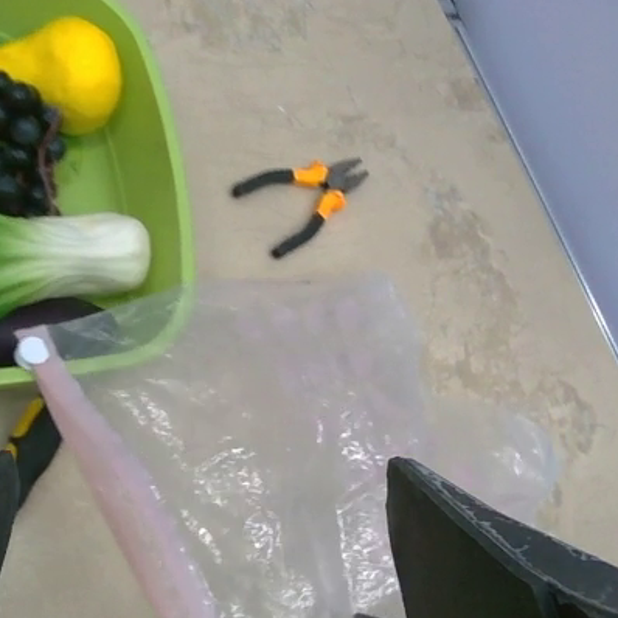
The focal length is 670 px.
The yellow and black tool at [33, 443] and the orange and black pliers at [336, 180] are 35 centimeters apart.
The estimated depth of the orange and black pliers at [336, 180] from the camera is 59 centimeters.
